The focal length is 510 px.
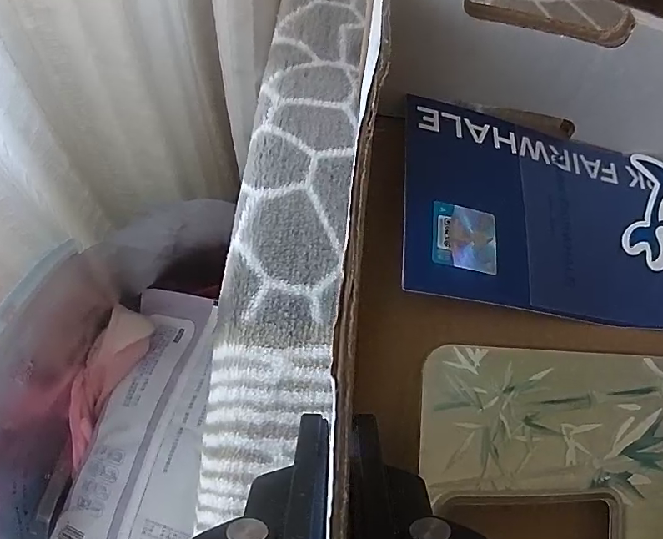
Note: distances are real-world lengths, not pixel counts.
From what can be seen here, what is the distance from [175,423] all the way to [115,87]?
0.876 feet

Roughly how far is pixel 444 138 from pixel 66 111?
251 mm

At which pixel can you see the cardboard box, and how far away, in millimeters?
[590, 38], 134 millimeters

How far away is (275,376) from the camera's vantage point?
14.3 centimetres

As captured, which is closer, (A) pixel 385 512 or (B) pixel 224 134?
(A) pixel 385 512

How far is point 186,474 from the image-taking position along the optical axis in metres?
0.377

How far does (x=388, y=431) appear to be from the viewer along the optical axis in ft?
0.421

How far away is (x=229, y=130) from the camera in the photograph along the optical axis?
38.2 cm

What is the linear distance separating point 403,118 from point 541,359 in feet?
0.286

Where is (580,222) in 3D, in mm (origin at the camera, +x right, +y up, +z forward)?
(83, 17, 157)

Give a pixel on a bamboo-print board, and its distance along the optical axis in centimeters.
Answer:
(632,431), 12.4 centimeters

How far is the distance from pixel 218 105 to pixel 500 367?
0.974ft

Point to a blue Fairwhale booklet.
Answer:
(557, 230)

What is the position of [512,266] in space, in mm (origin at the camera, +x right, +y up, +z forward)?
(53, 1, 146)

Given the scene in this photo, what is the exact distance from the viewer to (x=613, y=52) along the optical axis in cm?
13.5

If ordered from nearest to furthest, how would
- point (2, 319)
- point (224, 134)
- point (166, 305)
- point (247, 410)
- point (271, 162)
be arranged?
1. point (247, 410)
2. point (271, 162)
3. point (2, 319)
4. point (224, 134)
5. point (166, 305)

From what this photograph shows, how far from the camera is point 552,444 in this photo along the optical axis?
0.123 meters

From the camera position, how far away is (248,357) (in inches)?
5.73

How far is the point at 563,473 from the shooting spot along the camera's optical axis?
0.392ft

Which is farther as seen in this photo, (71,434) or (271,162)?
(71,434)
